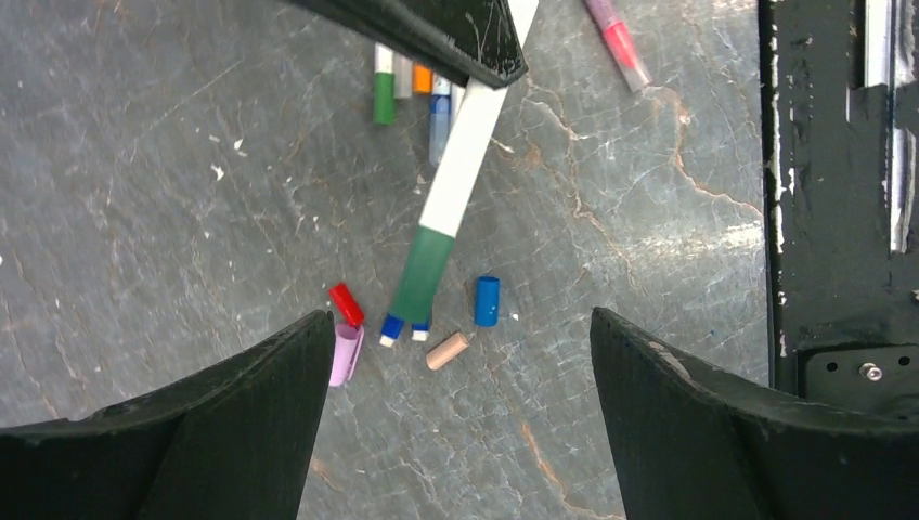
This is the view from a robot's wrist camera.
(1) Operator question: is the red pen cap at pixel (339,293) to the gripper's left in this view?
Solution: Yes.
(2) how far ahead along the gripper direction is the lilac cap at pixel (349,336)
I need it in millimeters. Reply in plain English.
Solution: The forward offset of the lilac cap at pixel (349,336) from the gripper's fingertips along the tool axis is 84 mm.
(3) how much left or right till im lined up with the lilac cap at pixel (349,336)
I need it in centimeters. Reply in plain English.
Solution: The lateral shift required before the jaws line up with the lilac cap at pixel (349,336) is 7.8 cm to the left.
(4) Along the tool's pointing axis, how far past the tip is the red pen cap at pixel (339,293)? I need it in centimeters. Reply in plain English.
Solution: Along the tool axis, the red pen cap at pixel (339,293) sits beyond the tool tip by 11.0 cm.
